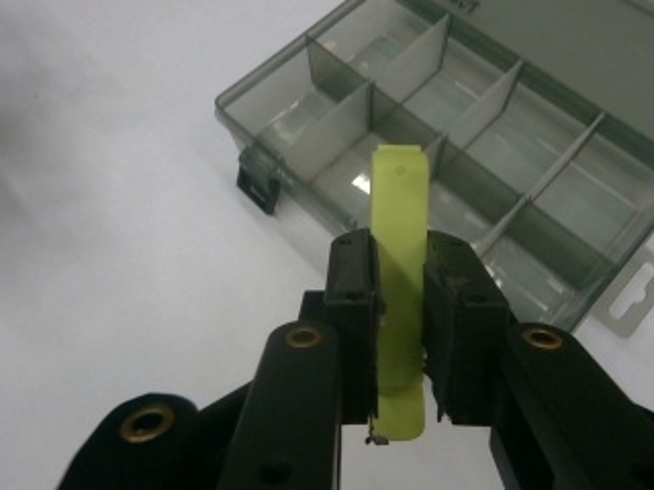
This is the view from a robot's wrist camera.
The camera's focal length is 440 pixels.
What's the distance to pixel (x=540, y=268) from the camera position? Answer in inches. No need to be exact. About 9 in.
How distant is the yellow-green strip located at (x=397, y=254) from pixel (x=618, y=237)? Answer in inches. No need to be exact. About 7 in.
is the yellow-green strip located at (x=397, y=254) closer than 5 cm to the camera No.
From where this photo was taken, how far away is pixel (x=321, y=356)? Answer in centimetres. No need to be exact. About 7 cm.
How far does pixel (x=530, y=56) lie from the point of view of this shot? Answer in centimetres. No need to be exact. About 26 cm.
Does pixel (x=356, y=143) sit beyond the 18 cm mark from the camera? Yes.
